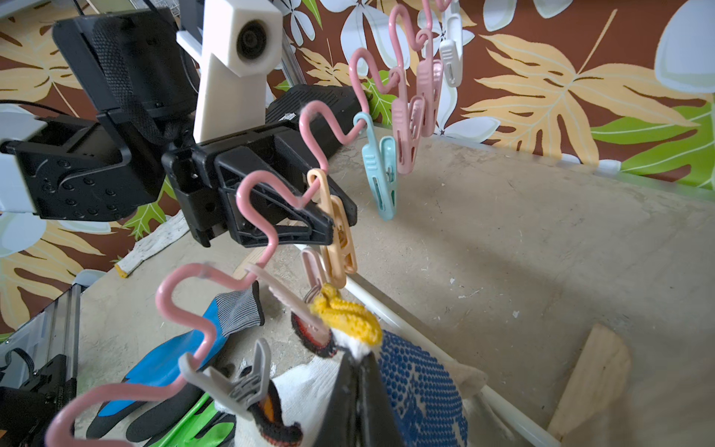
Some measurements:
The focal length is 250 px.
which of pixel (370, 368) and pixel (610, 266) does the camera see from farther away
Pixel (610, 266)

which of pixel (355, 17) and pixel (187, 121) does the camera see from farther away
Pixel (355, 17)

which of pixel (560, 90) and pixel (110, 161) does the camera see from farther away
Pixel (560, 90)

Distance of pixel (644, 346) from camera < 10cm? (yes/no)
No

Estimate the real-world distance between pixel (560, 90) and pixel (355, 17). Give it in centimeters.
About 37.8cm

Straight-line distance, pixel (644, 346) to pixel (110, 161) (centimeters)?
About 47.0cm

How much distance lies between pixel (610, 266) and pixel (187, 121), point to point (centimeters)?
About 43.0cm

